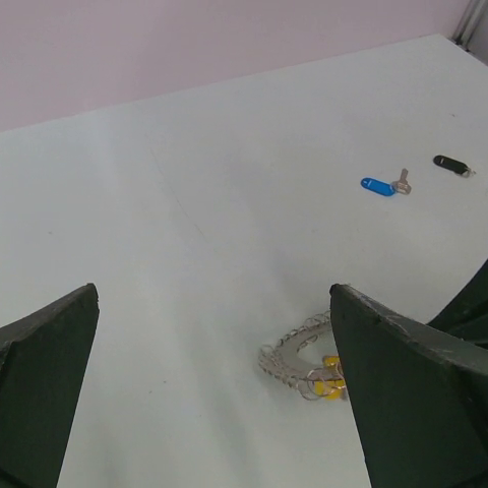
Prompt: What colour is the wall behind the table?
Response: The wall is pale pink.

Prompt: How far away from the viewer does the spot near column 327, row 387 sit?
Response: 39.6 cm

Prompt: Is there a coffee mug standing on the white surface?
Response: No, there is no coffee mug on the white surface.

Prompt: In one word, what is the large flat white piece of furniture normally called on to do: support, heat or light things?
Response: Support

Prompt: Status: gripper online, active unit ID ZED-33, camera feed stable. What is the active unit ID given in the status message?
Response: The active unit ID is ZED-33.

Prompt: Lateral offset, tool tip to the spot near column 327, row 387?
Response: Right: 11.3 cm

